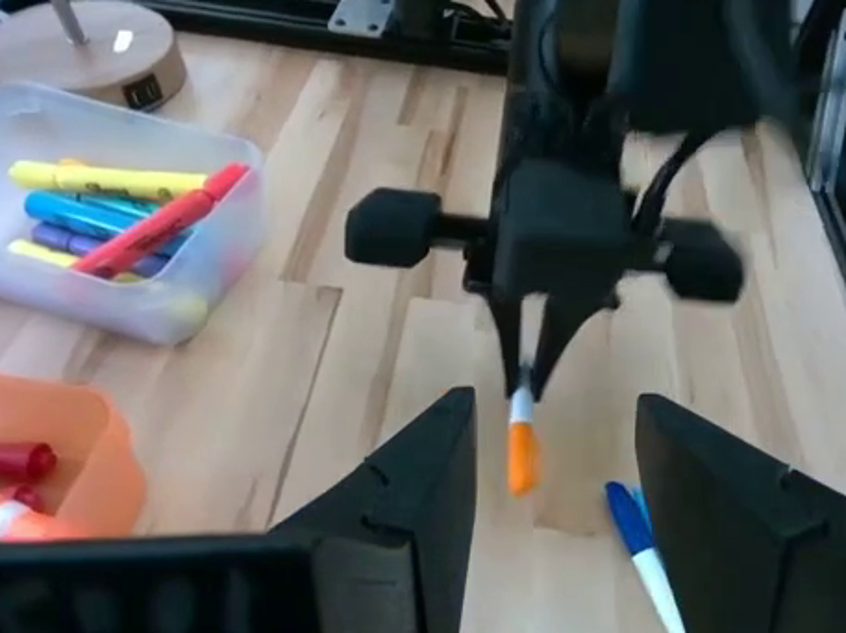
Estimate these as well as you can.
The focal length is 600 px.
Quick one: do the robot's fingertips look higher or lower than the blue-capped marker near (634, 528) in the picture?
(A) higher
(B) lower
A
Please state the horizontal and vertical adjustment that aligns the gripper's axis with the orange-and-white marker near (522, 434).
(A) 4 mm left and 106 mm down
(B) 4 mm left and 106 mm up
A
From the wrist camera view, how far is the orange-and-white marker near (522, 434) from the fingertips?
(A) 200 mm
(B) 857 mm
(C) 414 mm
A
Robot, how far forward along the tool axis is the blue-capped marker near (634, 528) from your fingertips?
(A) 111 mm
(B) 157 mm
B
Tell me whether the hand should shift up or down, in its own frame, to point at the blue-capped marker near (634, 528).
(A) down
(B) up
A
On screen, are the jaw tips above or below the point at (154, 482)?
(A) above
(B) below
A
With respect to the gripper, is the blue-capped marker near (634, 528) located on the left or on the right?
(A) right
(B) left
A
